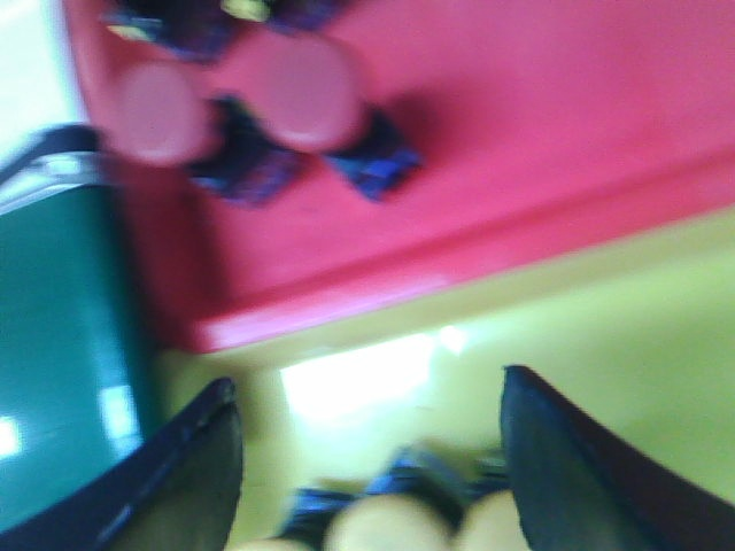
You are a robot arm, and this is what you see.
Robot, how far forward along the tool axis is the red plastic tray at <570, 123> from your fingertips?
Approx. 139 mm.

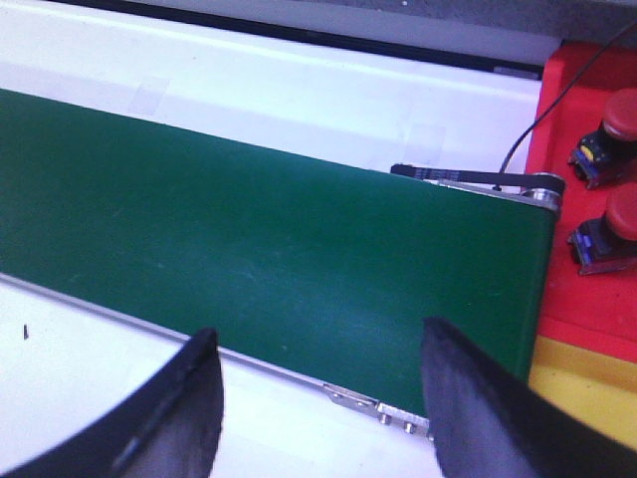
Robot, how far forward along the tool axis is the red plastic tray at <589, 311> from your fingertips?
Approx. 215 mm.

